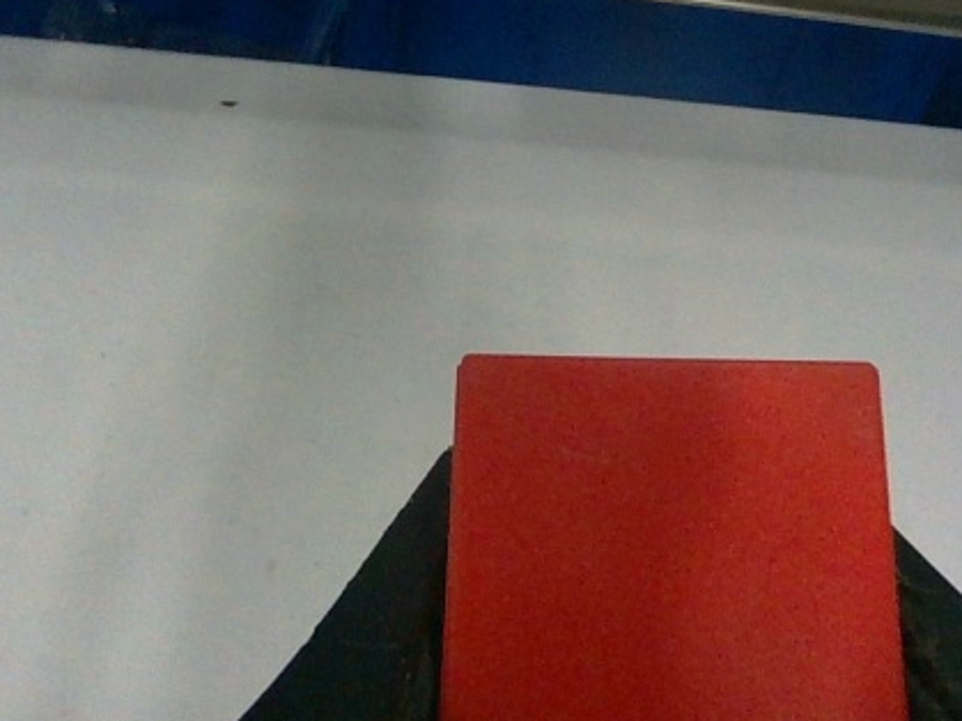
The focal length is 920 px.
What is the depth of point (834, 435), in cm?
7.6
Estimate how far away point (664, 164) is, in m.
0.40
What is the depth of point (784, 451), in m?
0.08
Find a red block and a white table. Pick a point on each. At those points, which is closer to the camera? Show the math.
Red block: pixel (669, 593), depth ≈ 7.3 cm
White table: pixel (148, 304), depth ≈ 32.2 cm
Depths: 7.3 < 32.2
Closer to the camera: red block
